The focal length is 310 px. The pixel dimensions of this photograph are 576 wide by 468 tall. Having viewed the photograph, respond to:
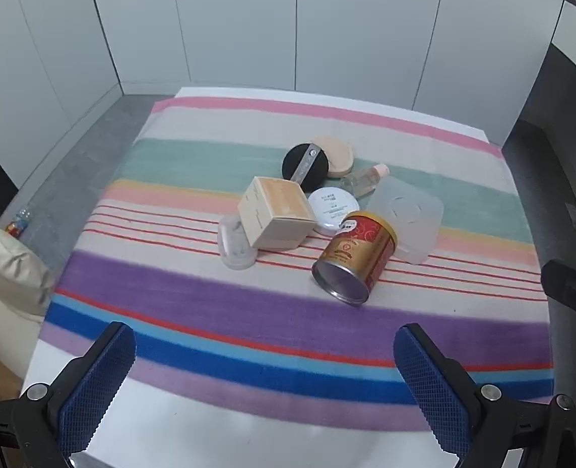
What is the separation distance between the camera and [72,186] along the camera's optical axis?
95.5cm

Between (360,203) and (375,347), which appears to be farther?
(360,203)

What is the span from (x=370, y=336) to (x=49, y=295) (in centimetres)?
34.3

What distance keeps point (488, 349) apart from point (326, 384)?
0.555 ft

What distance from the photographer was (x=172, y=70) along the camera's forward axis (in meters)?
1.164

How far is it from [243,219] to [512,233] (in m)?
0.338

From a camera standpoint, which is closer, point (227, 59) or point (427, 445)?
point (427, 445)

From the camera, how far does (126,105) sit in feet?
4.106

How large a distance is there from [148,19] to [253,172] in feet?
3.720

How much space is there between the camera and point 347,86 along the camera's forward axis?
42.22 inches

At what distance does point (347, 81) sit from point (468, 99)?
0.474m

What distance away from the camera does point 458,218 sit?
0.334 metres

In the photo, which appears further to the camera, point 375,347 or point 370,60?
point 370,60

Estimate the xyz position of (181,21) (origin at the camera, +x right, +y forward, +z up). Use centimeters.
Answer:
(-40.0, 95.6, 84.2)

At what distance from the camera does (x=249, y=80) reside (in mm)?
1147

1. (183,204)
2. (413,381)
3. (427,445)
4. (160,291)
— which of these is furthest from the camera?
(183,204)

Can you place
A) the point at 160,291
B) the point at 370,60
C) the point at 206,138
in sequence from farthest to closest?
the point at 370,60 → the point at 206,138 → the point at 160,291

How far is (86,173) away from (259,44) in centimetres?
82.9

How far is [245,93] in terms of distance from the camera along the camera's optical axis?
0.464m

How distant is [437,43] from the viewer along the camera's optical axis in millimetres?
811

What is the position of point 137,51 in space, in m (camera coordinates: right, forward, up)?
(-0.657, 1.092, 0.831)

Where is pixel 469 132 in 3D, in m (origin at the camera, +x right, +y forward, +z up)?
(0.308, 0.436, 0.169)

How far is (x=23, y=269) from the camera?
23.9 centimetres
